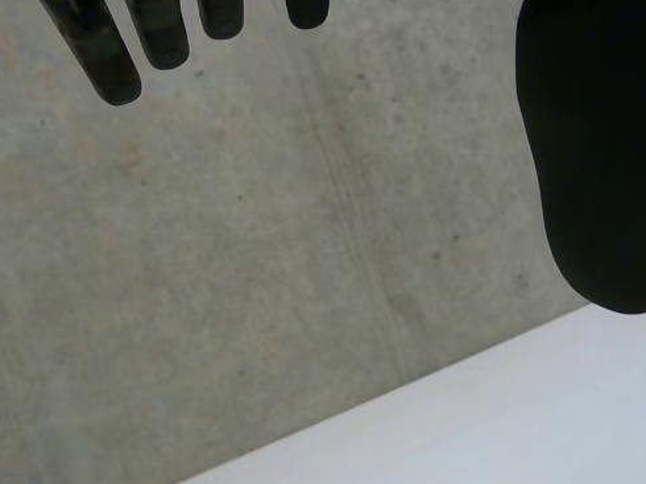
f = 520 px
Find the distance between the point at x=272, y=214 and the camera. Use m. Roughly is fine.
It's about 0.69 m away.
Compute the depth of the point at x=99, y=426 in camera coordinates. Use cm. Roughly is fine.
It's roughly 65 cm from the lens.
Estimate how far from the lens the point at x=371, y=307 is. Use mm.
Close to 719 mm.
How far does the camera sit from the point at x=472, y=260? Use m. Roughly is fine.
Depth: 0.75 m.
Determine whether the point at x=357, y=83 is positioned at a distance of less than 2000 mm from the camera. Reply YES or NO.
YES
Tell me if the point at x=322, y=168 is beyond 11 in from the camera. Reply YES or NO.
YES
